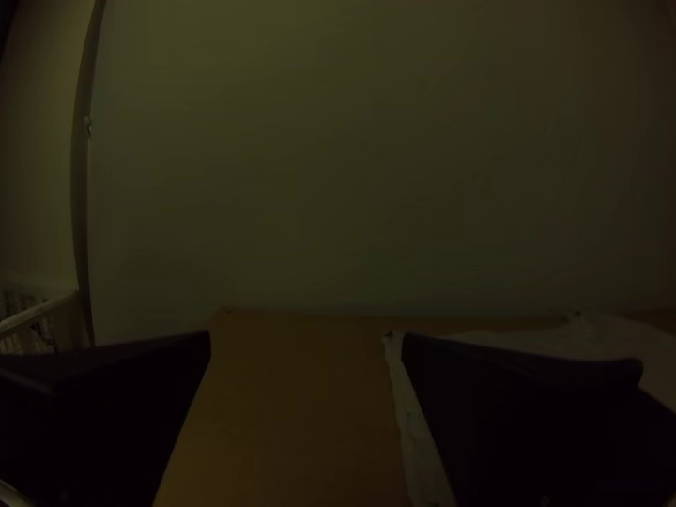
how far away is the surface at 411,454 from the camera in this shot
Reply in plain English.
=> In this image, the depth of the surface at 411,454 is roughly 22.2 cm.
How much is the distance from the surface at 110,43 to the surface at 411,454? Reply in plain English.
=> The estimated distance from the surface at 411,454 to the surface at 110,43 is 95.0 cm.
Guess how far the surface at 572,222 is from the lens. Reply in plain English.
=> Seen from the camera, the surface at 572,222 lies at a depth of 56.3 cm.
